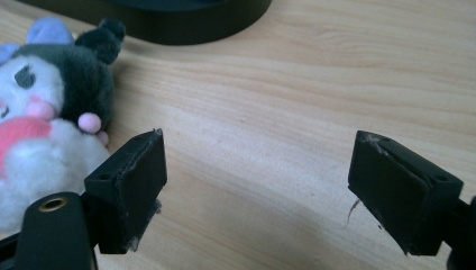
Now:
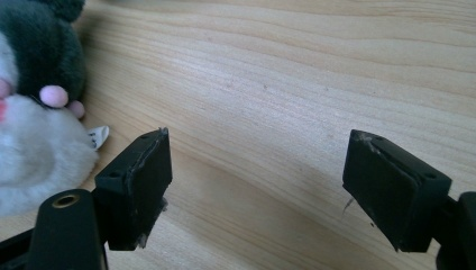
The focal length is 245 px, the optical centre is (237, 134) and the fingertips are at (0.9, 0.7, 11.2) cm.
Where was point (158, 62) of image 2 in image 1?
[178, 100]
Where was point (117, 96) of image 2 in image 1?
[138, 128]
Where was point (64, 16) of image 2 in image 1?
[104, 59]
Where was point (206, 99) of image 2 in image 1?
[220, 132]
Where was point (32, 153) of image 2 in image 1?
[73, 166]
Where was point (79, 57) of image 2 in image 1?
[112, 93]
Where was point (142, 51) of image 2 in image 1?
[163, 91]
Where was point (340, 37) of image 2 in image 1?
[336, 83]
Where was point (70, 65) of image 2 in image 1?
[104, 98]
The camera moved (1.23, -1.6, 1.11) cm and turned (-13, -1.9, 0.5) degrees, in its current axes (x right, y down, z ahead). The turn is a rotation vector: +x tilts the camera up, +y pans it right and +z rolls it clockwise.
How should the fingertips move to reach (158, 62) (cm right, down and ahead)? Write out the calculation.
Match in image 1: (178, 100)
Lens distortion: small
Without the rotation = (178, 100) rotated by (13, 1.9, -0.5) degrees = (183, 41)
Disparity in x = 183 - 158 = 25 px
Pixels from centre = 183 - 237 = -54 px
Depth = (focal length × move right - pixels from centre × move ahead) / disparity = (245 × 1.23 - (-54) × 1.11) / 25 = (301.35 - (-59.94)) / 25 = 361.29 / 25 = 14.5 cm
Right of the camera = (x - centre x) × depth / focal length = (158 - 237) × 14.5 / 245 = -4.7 cm
Down from the camera = (y - centre y) × depth / focal length = (62 - 134) × 14.5 / 245 = -4.3 cm
Offset = (right, down, depth) - fingertips = (-4.7, -4.3, 14.5) - (0.9, 0.7, 11.2) = (-5.6, -5.0, 3.3) cm
Would closing now pinch that exact spot? no
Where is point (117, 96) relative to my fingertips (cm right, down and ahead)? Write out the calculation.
Match in image 1: (138, 128)
Lens distortion: small
Without the rotation = (138, 128) rotated by (13, 1.9, -0.5) degrees = (144, 72)
Disparity in x = 144 - 117 = 27 px
Pixels from centre = 144 - 237 = -93 px
Depth = (focal length × move right - pixels from centre × move ahead) / disparity = (245 × 1.23 - (-93) × 1.11) / 27 = (301.35 - (-103.23)) / 27 = 404.58 / 27 = 15.0 cm
Right of the camera = (x - centre x) × depth / focal length = (117 - 237) × 15.0 / 245 = -7.3 cm
Down from the camera = (y - centre y) × depth / focal length = (96 - 134) × 15.0 / 245 = -2.3 cm
Offset = (right, down, depth) - fingertips = (-7.3, -2.3, 15.0) - (0.9, 0.7, 11.2) = (-8.2, -3.0, 3.8) cm
Would closing now pinch that exact spot? no
